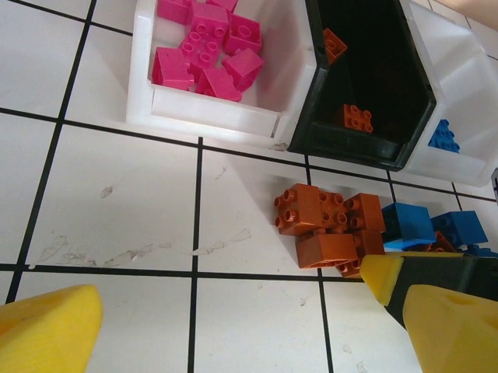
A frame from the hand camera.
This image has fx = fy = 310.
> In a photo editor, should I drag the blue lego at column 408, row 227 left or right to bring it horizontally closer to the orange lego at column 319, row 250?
left
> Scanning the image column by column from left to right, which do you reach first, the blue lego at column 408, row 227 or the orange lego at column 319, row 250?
the orange lego
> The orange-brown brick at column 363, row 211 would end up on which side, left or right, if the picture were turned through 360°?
right
